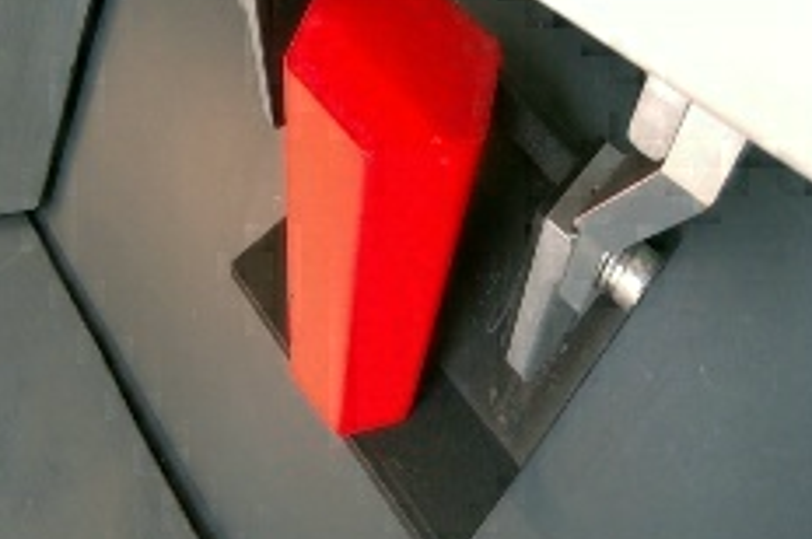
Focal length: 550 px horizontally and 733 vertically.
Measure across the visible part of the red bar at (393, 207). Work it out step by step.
True size ≈ 4.2 cm
Edges: (290, 190), (459, 219)
Apparent size = sqrt((459 - 290)^2 + (219 - 190)^2) = 171 px
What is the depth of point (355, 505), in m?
0.241
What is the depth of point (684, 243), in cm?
16.8
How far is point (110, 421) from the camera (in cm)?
30.7
